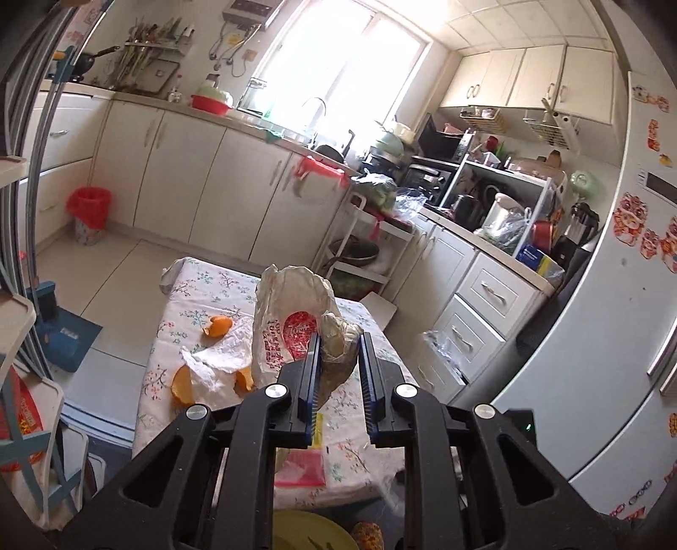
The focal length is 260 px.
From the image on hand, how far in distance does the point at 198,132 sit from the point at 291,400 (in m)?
1.389

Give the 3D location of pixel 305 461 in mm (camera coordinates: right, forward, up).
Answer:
(-38, 258, -227)

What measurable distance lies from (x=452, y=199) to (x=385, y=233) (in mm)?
485

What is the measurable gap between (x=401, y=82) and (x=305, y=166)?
133.8 centimetres

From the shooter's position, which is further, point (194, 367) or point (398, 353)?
point (398, 353)

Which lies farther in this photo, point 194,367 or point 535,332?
point 535,332

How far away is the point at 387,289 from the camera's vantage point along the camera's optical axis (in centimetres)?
147.8

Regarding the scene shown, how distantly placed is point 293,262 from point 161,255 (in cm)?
77.3

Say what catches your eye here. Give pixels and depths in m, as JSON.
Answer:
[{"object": "crumpled plastic bag", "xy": [337, 343], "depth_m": 0.114}]

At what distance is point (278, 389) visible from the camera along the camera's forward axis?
7.4cm

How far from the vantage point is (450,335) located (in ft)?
3.320

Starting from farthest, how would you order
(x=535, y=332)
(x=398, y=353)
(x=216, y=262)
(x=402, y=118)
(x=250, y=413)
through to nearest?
(x=402, y=118), (x=216, y=262), (x=398, y=353), (x=535, y=332), (x=250, y=413)

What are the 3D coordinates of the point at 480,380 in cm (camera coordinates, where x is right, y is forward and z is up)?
(56.3, 85.0, -41.2)

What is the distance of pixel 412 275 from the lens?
1.329 meters

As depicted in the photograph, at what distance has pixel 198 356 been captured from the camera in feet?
1.042

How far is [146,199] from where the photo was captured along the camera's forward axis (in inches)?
42.83

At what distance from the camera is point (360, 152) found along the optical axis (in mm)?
1824

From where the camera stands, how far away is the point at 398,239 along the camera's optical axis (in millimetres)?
1480
